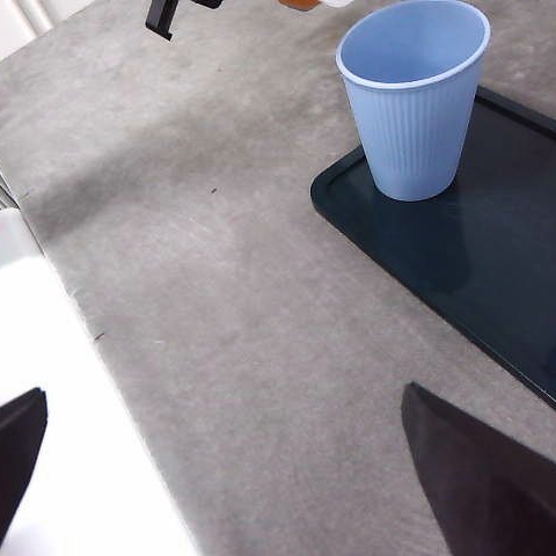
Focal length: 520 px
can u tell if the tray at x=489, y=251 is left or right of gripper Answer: right
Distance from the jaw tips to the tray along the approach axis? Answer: about 0.208 m
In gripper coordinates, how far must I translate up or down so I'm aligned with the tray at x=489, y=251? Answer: 0.033 m down
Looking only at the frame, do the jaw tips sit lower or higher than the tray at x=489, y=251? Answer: lower
